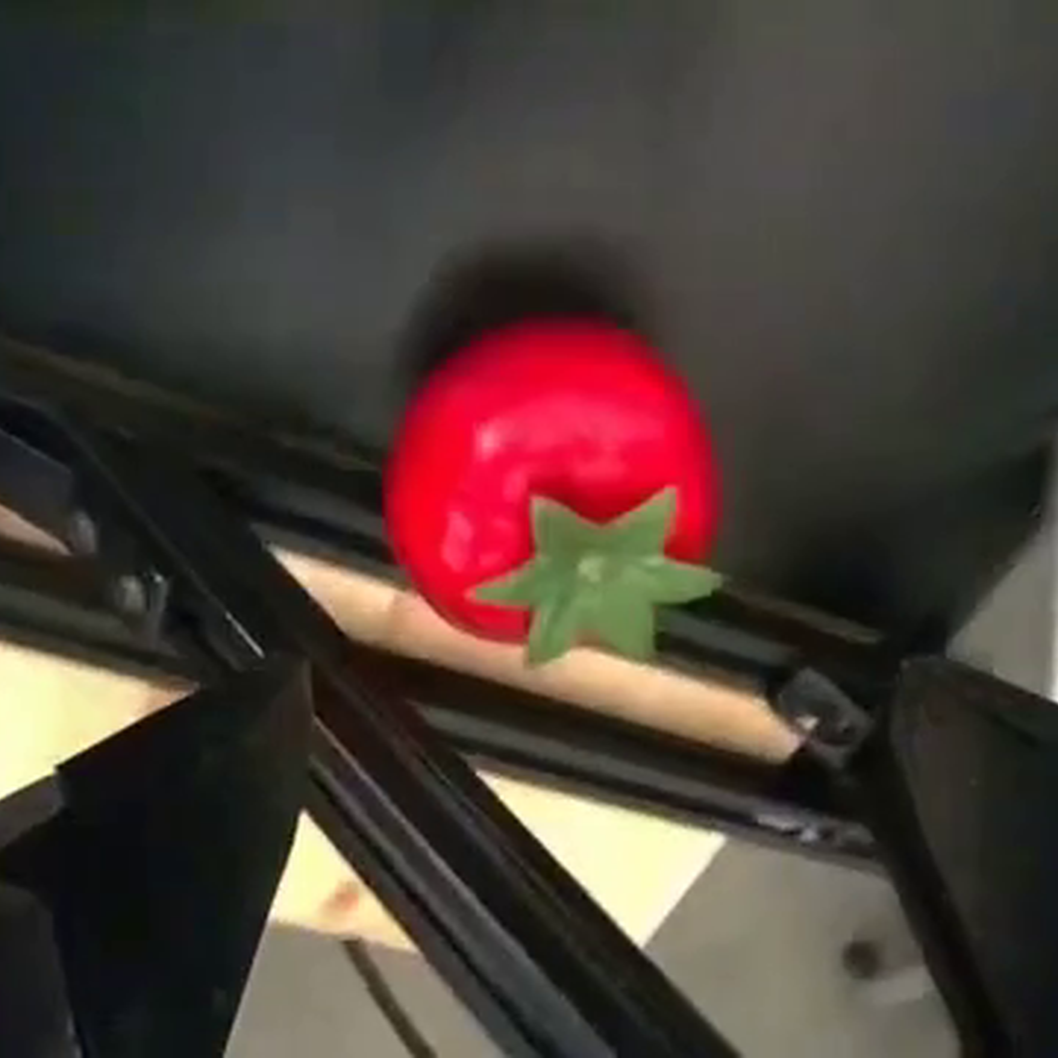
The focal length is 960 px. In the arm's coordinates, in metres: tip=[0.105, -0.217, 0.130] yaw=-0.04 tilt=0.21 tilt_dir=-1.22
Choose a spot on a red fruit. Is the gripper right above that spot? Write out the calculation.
Red fruit: pixel (553, 474)
Going straight down, the gripper lands at: (546, 404)
Error right in the picture ≈ 0.001 m
Error up in the picture ≈ -0.013 m
Picture right, in the arm's axes = (cos(yaw), sin(yaw)) = (cos(-0.04), sin(-0.04)) = (0.999, -0.040)
Picture up, in the arm's axes = (-sin(yaw), cos(yaw)) = (0.040, 0.999)
Move = error right · picture right + error up · picture up = 0.001 · (0.999, -0.040) + (-0.013) · (0.040, 0.999) = (0.000, -0.013) m
New position = tip + move = (0.105, -0.217) + (0.000, -0.013) = (0.105, -0.230) m
Length of the move = √(0.000² + (-0.013)²) = 0.013 m
Lined up (within 0.02 m)? 0.013 < 0.02, so yes
